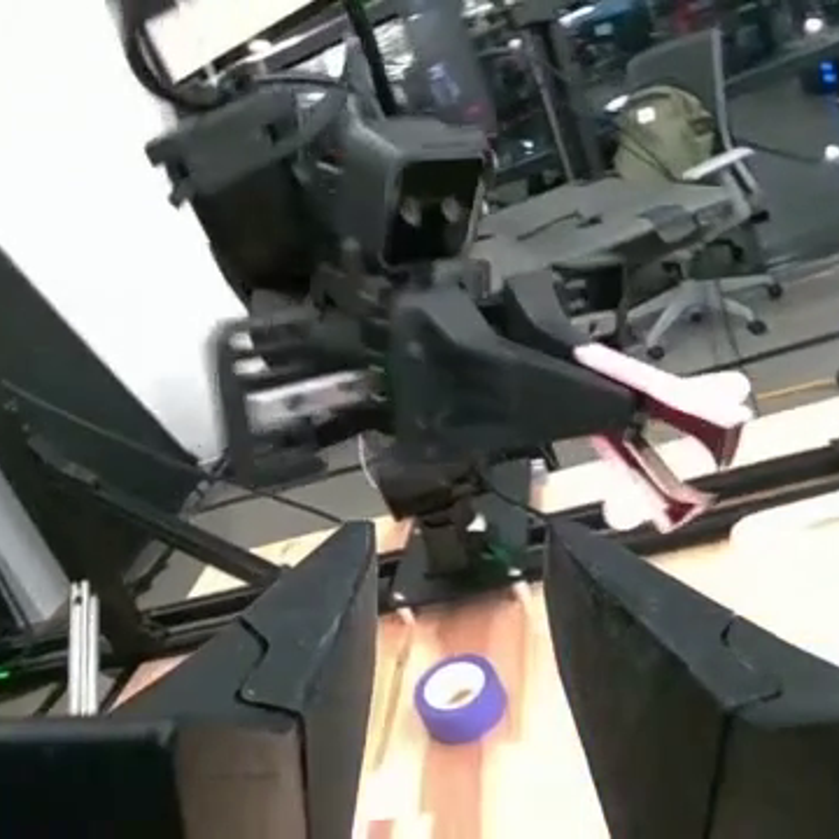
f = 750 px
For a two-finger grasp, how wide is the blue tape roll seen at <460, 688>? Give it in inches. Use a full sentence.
The span of the blue tape roll seen at <460, 688> from edge to edge is 2.4in.

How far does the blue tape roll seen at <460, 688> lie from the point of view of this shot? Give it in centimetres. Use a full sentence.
The camera sees the blue tape roll seen at <460, 688> at a depth of 54.3cm.

